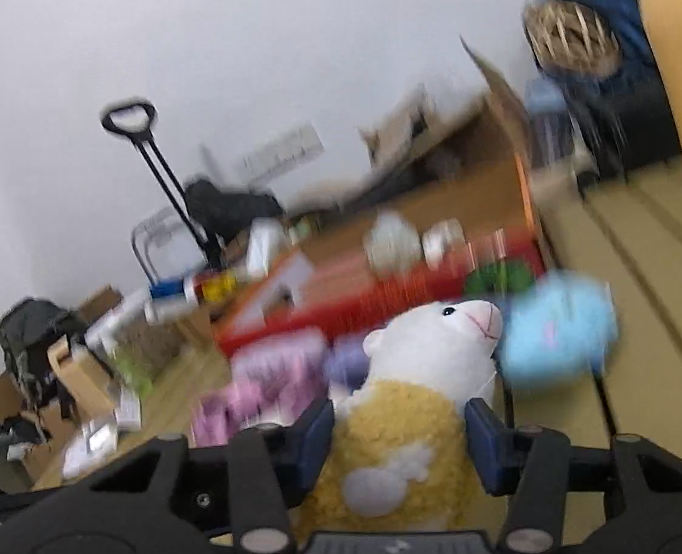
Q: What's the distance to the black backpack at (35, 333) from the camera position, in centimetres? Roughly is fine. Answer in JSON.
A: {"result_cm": 140}
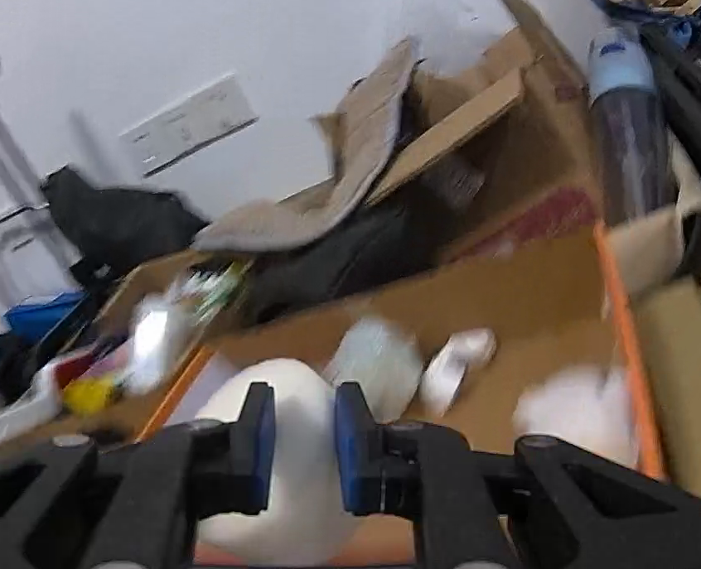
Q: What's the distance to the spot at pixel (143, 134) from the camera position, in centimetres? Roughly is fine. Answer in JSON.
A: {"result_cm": 103}
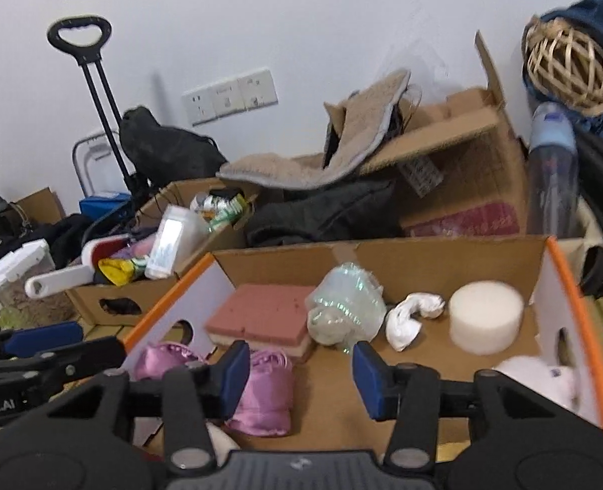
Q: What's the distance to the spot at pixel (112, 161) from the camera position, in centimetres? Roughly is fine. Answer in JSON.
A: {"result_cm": 106}
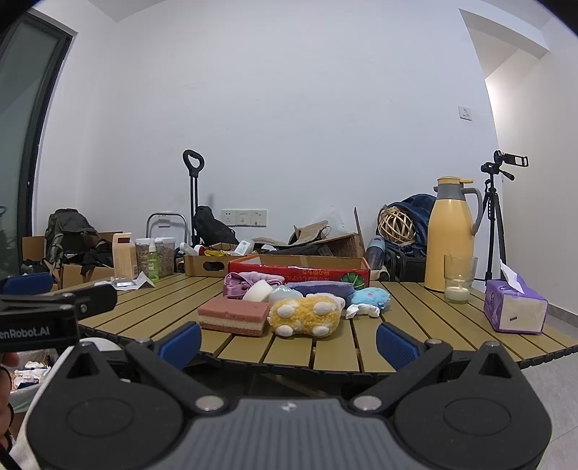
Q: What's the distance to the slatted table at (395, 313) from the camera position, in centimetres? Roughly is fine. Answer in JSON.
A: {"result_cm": 48}
